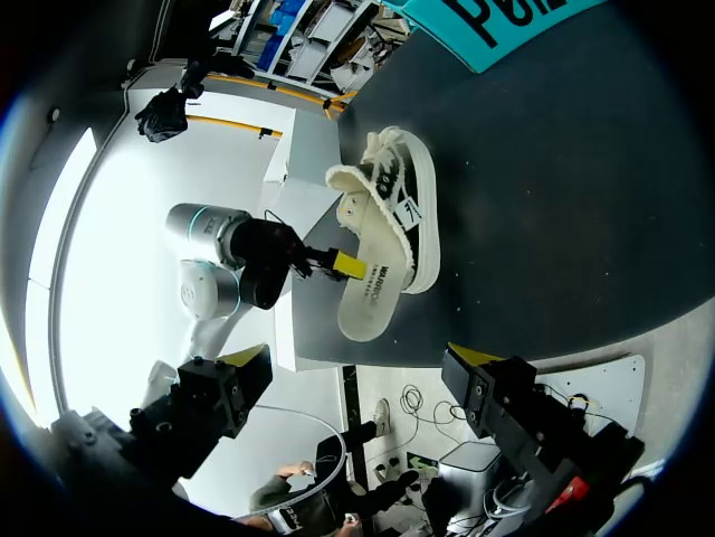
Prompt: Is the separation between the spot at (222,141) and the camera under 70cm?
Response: Nope.

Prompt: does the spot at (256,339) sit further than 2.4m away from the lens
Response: Nope.

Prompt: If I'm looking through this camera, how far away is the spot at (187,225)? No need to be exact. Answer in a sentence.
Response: The distance from the camera to the spot at (187,225) is 31cm.

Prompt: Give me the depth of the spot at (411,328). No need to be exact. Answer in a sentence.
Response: From where the picture was taken, the spot at (411,328) is about 32cm away.

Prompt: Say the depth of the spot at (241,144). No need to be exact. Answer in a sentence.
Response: The spot at (241,144) lies at roughly 167cm from the camera.

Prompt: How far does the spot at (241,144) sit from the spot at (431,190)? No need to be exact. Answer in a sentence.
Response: The distance from the spot at (431,190) to the spot at (241,144) is 201cm.

